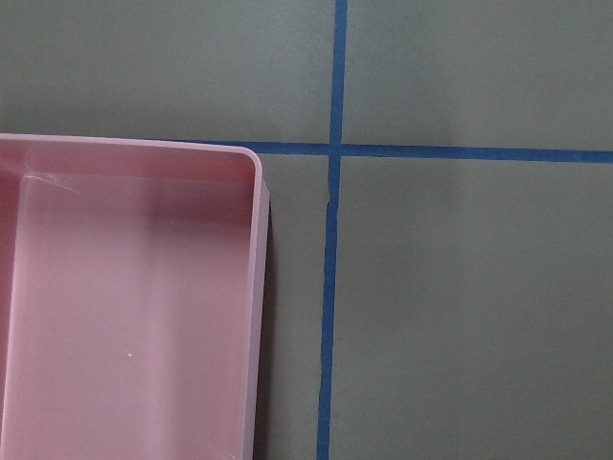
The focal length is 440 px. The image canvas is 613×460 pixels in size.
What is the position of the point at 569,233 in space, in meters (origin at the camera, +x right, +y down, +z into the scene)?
(0.221, 0.004, 0.374)

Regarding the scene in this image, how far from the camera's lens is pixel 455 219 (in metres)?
0.379

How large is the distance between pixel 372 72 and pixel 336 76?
0.101 feet

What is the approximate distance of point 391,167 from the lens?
38.3 cm

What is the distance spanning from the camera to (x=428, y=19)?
0.385m

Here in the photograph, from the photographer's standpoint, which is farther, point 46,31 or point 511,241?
point 46,31

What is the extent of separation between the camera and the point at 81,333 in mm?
388

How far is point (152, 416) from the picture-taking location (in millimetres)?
382

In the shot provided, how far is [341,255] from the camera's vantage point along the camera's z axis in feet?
1.255

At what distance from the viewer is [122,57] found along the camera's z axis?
39.8 centimetres

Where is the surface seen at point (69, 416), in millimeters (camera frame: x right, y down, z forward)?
(-208, 164, 386)

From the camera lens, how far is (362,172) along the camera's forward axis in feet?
1.260

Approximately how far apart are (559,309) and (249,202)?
27.8cm

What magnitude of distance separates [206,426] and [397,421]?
163 millimetres

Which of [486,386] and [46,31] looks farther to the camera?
[46,31]

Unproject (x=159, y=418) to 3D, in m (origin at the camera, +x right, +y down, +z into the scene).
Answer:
(-0.128, 0.164, 0.382)

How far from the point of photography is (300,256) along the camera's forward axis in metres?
0.384

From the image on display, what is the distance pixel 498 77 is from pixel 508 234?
0.444ft

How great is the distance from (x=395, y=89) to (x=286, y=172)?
0.389 ft

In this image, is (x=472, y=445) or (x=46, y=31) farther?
(x=46, y=31)

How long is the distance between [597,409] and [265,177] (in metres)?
0.341
